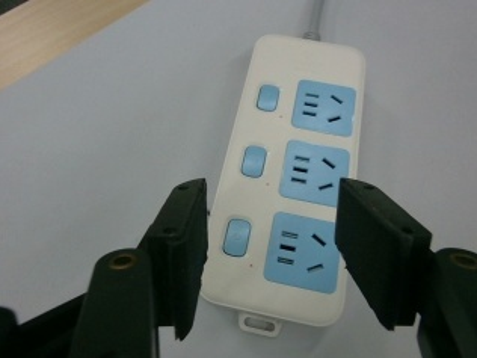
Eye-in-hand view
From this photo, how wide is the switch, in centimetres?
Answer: 1.2 cm
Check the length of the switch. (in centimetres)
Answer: 1.8 cm
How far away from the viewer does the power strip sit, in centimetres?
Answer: 17.2 cm
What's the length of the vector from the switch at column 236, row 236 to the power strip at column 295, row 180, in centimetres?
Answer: 4.2 cm
